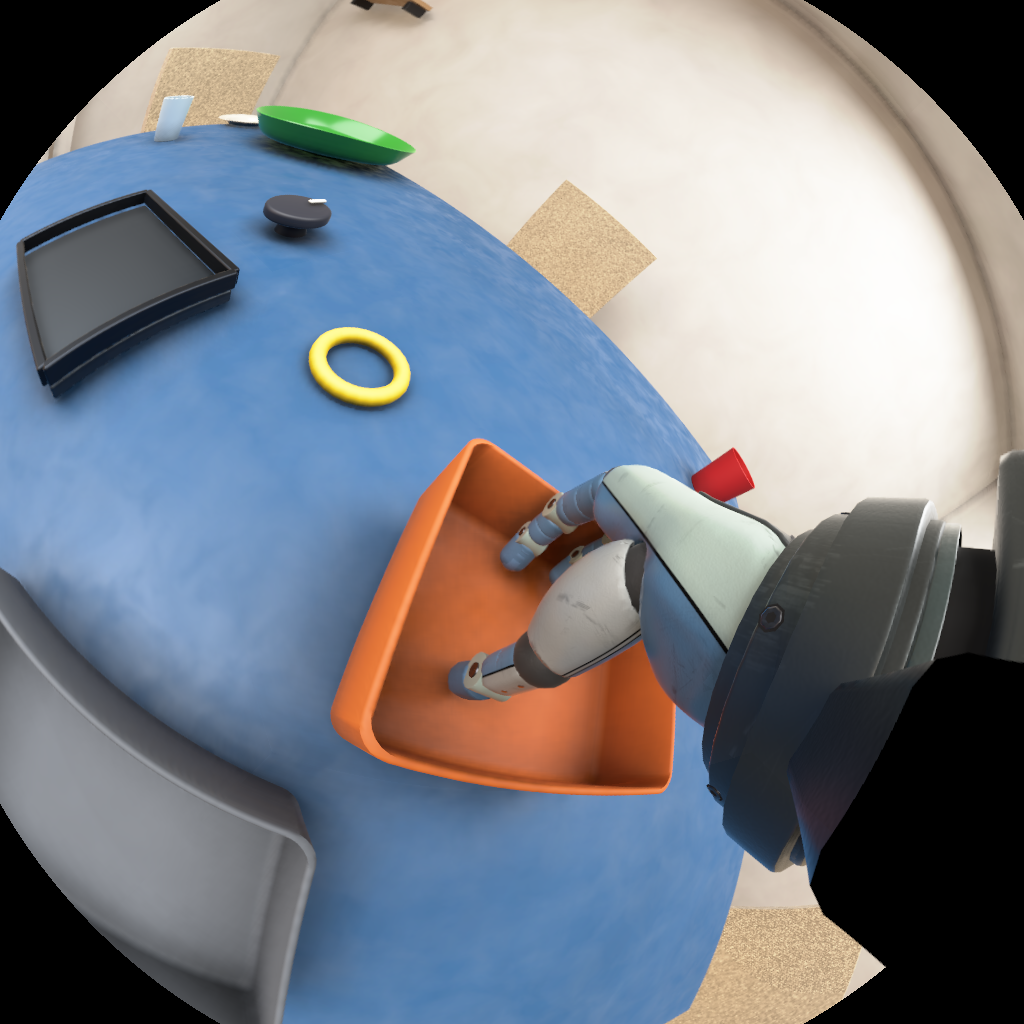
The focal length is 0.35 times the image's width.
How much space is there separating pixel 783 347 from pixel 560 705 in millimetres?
1821

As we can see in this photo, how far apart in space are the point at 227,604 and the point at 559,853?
22.2 cm

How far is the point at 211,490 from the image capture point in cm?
12.5

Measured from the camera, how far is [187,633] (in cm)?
9.6

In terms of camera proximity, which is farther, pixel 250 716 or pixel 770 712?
pixel 250 716

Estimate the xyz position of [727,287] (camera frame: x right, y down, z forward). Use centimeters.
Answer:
(94.6, -98.5, 113.9)

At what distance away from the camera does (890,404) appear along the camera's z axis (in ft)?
3.354

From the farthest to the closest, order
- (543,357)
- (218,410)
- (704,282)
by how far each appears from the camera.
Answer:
(704,282), (543,357), (218,410)

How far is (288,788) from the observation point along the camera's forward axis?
9.2cm

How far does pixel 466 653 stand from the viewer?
0.474ft

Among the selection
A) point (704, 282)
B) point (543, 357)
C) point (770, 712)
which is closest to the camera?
point (770, 712)

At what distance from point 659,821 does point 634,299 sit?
5.683 ft

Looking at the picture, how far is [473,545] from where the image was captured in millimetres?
174

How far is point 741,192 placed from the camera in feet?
2.694

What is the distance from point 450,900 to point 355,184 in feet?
2.611

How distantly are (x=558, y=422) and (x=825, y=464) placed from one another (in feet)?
6.551

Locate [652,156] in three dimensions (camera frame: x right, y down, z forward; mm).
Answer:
(588, -1488, 864)

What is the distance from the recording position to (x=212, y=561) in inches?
4.53

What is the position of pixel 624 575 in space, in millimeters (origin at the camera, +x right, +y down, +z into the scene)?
(24, 14, 74)

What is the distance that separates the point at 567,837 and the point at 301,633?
19.1 cm

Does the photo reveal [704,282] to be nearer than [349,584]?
No

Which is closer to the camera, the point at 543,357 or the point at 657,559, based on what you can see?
the point at 657,559

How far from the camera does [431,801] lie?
0.408 feet
